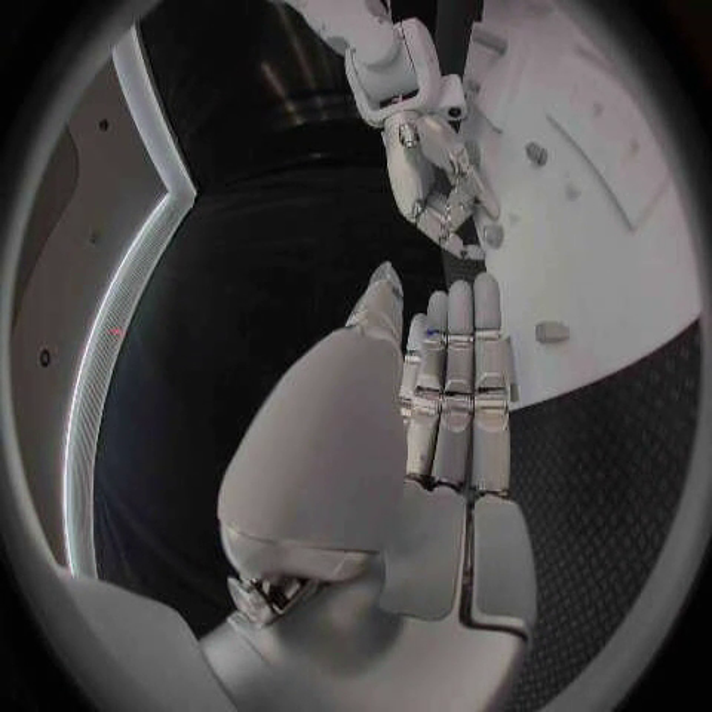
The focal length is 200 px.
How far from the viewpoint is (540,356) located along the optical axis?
138 millimetres

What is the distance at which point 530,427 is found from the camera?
0.498 ft

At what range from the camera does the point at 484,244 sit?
0.753 ft

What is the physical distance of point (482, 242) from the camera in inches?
9.17

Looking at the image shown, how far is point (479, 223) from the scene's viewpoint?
238mm

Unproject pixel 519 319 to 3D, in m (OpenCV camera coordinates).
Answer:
(0.162, -0.030, 0.167)

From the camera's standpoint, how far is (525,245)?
0.146 meters

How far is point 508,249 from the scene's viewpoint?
0.580ft

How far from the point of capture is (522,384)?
162 mm

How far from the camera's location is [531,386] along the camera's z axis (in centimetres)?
14.9
